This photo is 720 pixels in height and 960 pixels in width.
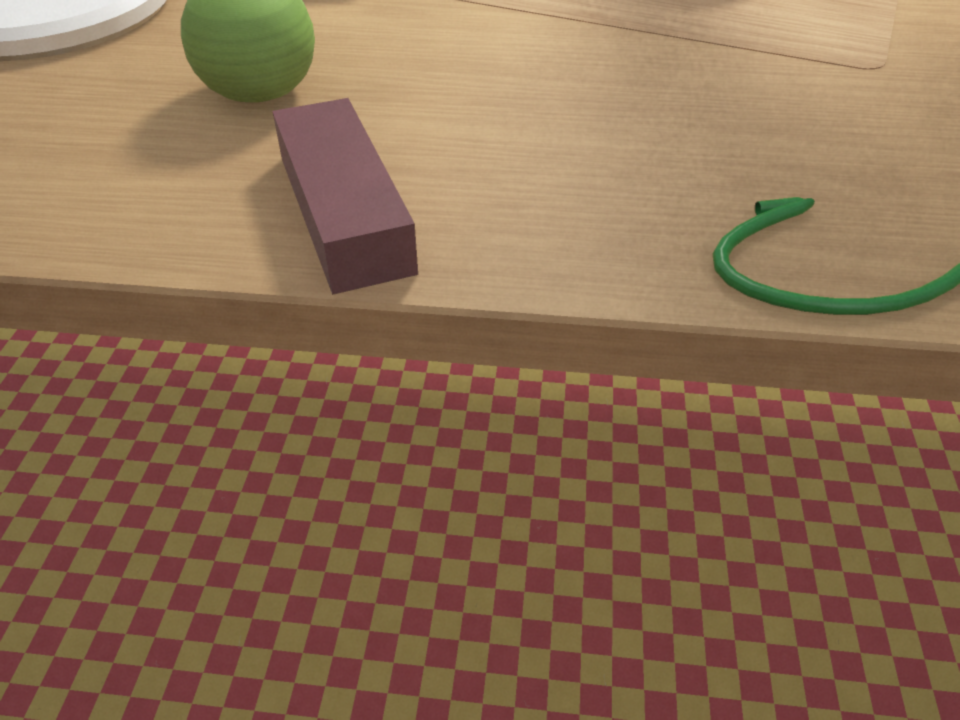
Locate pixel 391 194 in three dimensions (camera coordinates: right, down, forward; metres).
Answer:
(-0.034, -0.064, 0.325)

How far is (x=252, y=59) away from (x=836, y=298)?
275mm

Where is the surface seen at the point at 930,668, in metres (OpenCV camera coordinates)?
(0.472, 0.323, 0.882)

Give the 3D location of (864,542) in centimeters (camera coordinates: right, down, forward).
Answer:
(45.2, 21.5, 99.0)

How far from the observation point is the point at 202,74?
0.401 m

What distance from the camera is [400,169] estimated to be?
38.2cm

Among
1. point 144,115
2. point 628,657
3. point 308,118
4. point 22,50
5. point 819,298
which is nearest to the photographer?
point 819,298

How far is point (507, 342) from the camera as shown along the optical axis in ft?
1.055

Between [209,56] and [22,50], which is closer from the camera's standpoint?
[209,56]

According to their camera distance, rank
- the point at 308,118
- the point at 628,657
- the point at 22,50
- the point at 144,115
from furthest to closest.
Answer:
the point at 628,657 > the point at 22,50 > the point at 144,115 > the point at 308,118

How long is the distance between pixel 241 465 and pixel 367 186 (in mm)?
816

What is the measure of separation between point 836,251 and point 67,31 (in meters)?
0.408

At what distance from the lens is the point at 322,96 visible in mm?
431

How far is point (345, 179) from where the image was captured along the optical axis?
332 millimetres

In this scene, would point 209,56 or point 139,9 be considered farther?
point 139,9

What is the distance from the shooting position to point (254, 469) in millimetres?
1070

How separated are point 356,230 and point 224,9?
151 millimetres

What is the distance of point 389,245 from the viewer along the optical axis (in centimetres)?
31.4

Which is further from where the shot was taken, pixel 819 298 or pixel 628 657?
pixel 628 657

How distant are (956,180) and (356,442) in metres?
0.838

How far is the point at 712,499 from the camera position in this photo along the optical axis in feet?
3.394

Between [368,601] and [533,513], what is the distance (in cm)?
22.2

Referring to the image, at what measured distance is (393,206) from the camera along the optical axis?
0.319m
